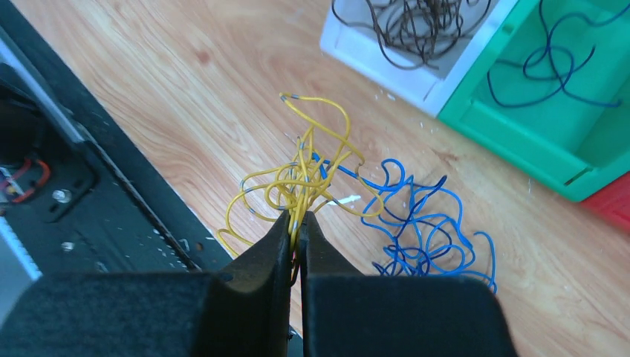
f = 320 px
**Which is closer to where the photo was taken from, pixel (x=429, y=26) or pixel (x=495, y=321)? Reply in plain English.**
Comparing pixel (x=429, y=26) and pixel (x=495, y=321), the smaller distance from the camera belongs to pixel (x=495, y=321).

**Measured from the camera, is pixel (x=399, y=65) farther than pixel (x=36, y=222)? (yes/no)**
no

**Is pixel (x=41, y=169) less than 20 cm out from the lens? (yes/no)**
no

**I'm checking: pixel (x=208, y=198) further than 43 cm from the camera? (yes/no)**
no

**From where this photo was taken, how far away is pixel (x=255, y=59)? Reply in plain English.**
Pixel (x=255, y=59) is at a depth of 32.6 cm.

